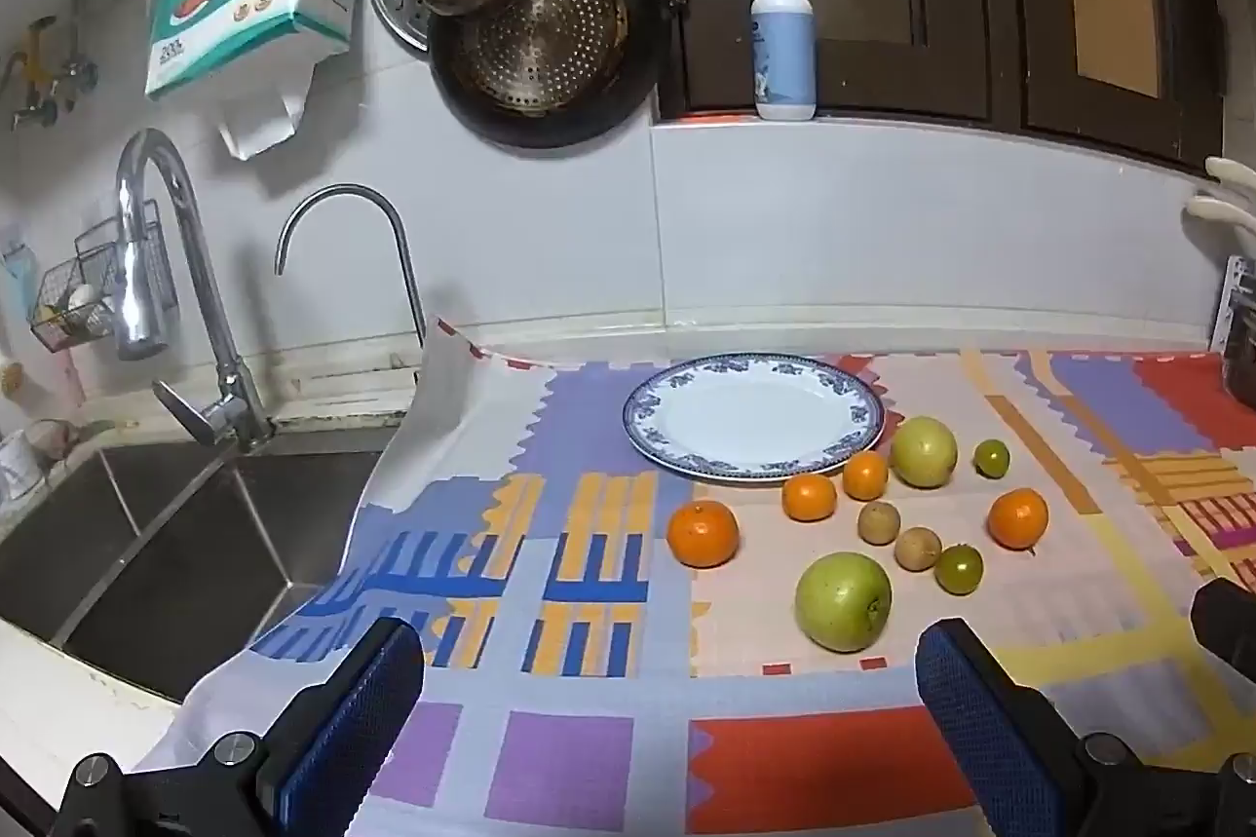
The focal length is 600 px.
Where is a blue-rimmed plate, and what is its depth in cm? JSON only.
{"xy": [658, 414], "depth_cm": 51.2}
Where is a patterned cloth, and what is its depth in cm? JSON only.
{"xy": [774, 776], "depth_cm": 23.1}
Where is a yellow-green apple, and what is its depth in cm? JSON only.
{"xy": [924, 451], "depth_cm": 38.4}
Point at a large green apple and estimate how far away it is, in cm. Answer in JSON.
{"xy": [842, 601], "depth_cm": 27.1}
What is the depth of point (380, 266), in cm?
58.0
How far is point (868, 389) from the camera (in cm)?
51.2
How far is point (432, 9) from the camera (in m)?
0.37
